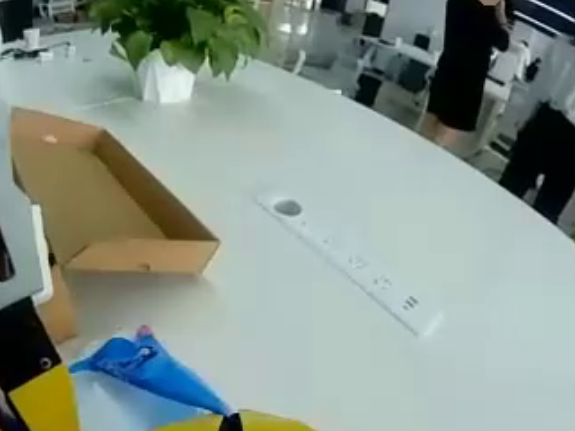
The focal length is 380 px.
Input: Tell me the distance between the camera and the flat power strip seen at (358, 272). In millimetres, please. Leave out the unit.
Output: 453
Input: Judging from the image, how far is the broad white bench seen at (496, 361) from the point at (58, 81)? In millimetres, please. Leave out the unit.
Output: 1106
Input: From where this photo was taken, how far away is the broad white bench seen at (496, 361)? In millimetres, please. Leave out the unit.
Output: 376
Input: How far off is the potted plant seen at (169, 24) from whoever took this picture? In millimetres, please. Leave out the unit.
Output: 634
Input: Along the camera's viewing axis, how much farther is the point at (541, 115) than the point at (216, 33)? In millimetres, please. Leave out the unit.
Output: 882
Input: Depth of the open cardboard shoe box seen at (101, 196) from the viewer? In millimetres, please. Leave out the unit.
Output: 401
Input: Which one is deeper in the image, the point at (293, 185) or the point at (58, 81)?
Output: point at (58, 81)
Input: Straight-line distance, the flat power strip seen at (358, 272) to the open cardboard shoe box seen at (101, 196)? In millimetres, please. Leave out the unit.
Output: 319
